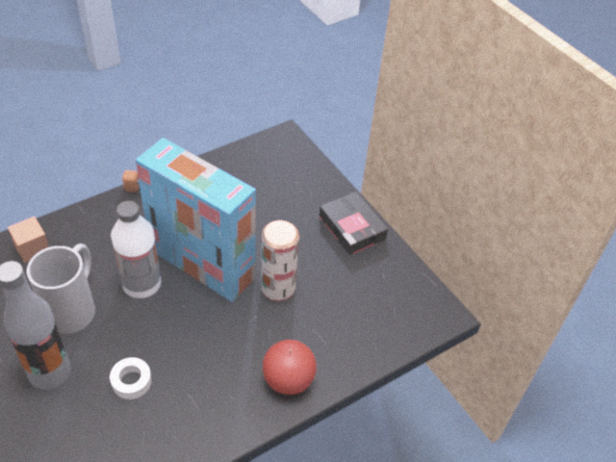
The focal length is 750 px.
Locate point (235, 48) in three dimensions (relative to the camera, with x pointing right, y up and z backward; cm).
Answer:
(-25.4, 63.6, -261.0)

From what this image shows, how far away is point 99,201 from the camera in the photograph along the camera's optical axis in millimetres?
1269

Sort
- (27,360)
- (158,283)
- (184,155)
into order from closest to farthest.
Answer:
1. (27,360)
2. (184,155)
3. (158,283)

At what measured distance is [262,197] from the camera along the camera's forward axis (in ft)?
4.250

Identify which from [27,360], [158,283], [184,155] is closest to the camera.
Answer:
[27,360]

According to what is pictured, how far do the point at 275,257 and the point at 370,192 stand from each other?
69.7cm

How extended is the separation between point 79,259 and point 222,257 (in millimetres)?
202

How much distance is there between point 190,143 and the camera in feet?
7.493

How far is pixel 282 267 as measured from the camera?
3.567 feet

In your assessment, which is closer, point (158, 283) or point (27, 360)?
point (27, 360)

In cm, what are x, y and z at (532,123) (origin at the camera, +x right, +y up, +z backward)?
(35.2, 16.8, -119.8)

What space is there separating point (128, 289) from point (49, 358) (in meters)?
0.182

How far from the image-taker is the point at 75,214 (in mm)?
1248

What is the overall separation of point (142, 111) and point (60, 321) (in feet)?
4.619

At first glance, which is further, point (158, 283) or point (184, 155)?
point (158, 283)

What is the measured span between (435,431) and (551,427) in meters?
0.265

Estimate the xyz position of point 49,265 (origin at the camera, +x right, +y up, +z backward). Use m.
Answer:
(-0.376, -0.050, -1.077)

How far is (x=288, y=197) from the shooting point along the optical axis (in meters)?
1.299

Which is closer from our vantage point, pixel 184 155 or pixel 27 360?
pixel 27 360

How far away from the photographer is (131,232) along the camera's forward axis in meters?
1.045

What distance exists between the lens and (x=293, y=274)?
111.8 centimetres

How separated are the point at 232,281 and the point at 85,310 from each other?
219 mm

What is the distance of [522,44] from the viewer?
1.151 metres
